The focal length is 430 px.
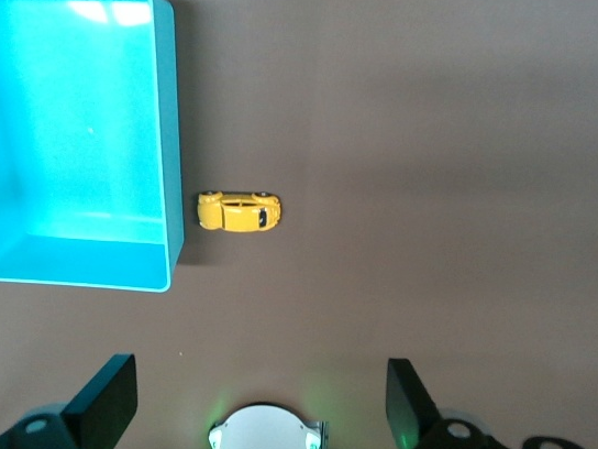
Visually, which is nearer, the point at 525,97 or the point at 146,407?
the point at 525,97

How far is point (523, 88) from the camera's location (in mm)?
489

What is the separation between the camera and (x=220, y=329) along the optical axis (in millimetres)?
634

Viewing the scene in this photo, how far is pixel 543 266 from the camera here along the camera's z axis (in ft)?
1.911

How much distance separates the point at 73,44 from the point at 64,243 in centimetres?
25.7

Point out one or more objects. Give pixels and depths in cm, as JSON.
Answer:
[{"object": "bin", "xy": [167, 151], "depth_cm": 43.8}, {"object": "car", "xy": [240, 211], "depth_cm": 52.2}]

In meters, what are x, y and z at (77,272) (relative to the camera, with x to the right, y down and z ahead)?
(-0.271, 0.058, 0.513)

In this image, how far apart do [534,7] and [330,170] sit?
0.917ft

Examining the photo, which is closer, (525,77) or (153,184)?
(525,77)

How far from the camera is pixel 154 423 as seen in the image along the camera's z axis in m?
0.716

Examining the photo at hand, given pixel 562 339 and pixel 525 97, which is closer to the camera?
pixel 525 97

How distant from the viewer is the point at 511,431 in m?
0.712

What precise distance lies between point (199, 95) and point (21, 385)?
570 millimetres

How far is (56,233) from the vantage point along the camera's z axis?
57.3cm

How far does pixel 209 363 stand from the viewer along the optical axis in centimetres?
66.1

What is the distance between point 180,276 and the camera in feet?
1.963

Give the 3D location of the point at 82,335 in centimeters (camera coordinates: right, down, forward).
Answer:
(-33.1, 16.9, 64.2)

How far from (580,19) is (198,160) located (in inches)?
17.95
